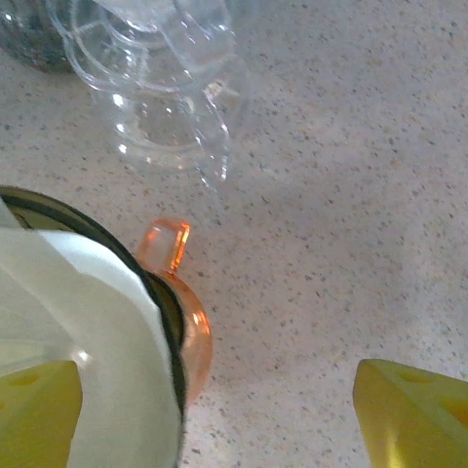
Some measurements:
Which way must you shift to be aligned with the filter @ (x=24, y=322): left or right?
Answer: Left
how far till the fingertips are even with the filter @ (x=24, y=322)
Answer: 1.4 in
